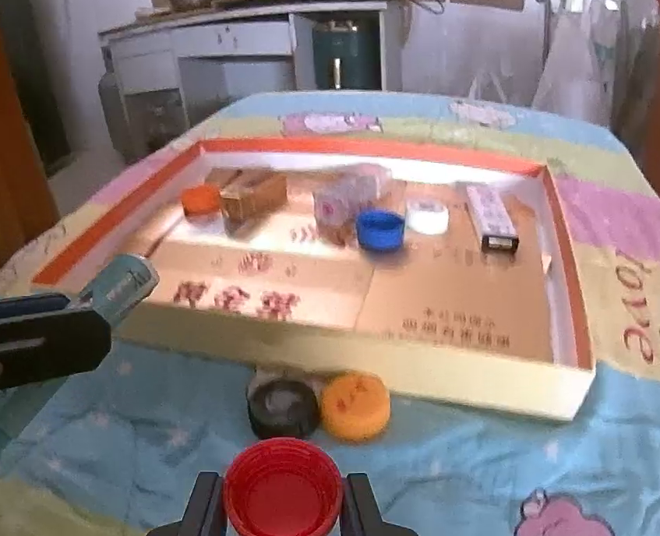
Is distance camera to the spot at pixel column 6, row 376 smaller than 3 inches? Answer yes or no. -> no
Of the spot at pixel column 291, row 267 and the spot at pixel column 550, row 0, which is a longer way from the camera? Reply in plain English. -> That's the spot at pixel column 550, row 0.
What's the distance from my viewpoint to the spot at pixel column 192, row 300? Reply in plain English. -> 11 inches, roughly.
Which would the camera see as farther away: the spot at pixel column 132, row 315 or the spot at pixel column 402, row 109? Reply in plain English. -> The spot at pixel column 402, row 109 is deeper.
